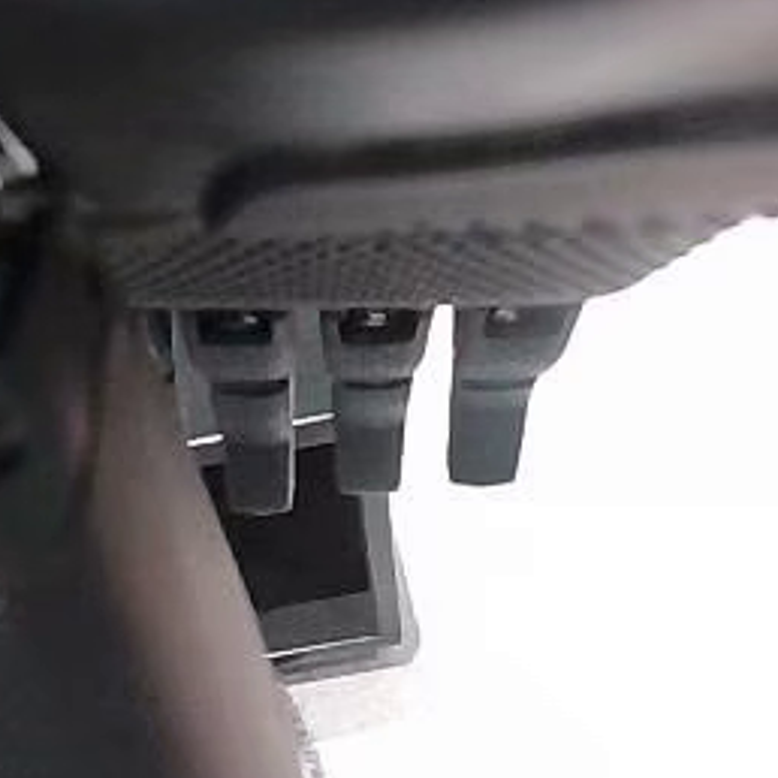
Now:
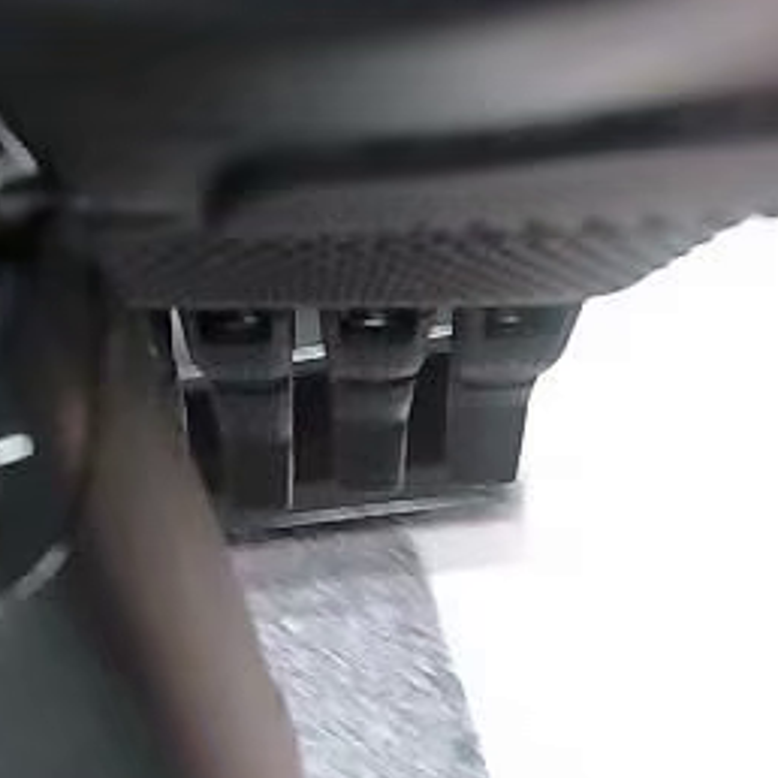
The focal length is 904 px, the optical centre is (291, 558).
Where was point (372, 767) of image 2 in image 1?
out of view
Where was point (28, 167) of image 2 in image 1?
on the gripper
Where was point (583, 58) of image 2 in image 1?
on the gripper
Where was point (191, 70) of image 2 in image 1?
on the gripper
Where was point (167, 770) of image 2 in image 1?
on the gripper
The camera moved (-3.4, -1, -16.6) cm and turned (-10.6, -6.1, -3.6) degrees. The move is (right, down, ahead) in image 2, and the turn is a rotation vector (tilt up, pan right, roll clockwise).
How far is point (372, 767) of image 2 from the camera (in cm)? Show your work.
In image 1: out of view, so can't triangulate
Depth ≈ 61.2 cm
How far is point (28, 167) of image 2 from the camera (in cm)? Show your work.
In image 1: it moves with the camera, so can't triangulate
Depth ≈ 5.3 cm
